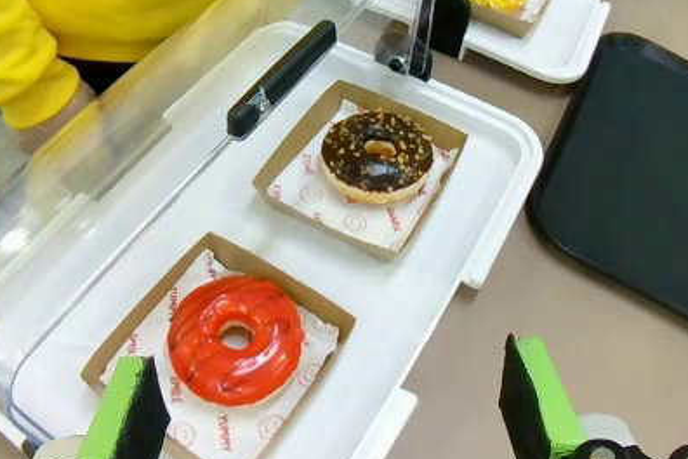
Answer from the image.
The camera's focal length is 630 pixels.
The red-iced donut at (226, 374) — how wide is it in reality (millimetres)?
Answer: 88
